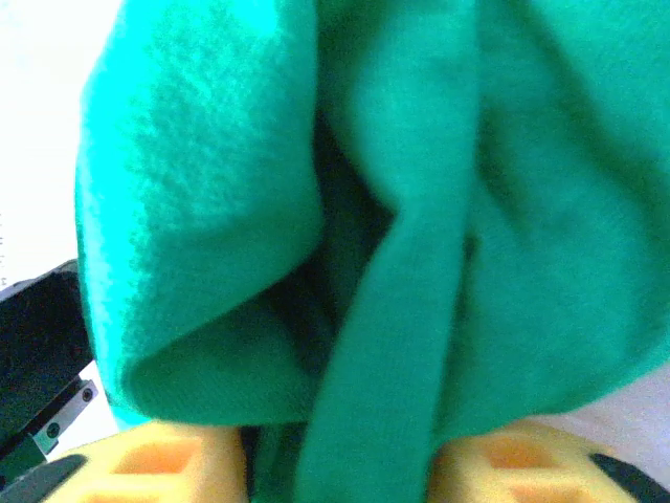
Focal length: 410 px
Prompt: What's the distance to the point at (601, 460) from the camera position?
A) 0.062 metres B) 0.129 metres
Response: A

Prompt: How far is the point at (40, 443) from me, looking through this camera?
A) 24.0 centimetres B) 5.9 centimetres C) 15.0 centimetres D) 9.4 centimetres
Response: C

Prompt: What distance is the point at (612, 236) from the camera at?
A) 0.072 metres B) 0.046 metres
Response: A

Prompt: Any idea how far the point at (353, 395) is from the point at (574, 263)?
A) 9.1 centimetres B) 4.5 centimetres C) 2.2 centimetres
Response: B

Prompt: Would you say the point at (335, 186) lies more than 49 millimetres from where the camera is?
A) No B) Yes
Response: B

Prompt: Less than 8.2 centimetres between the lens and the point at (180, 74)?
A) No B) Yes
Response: B

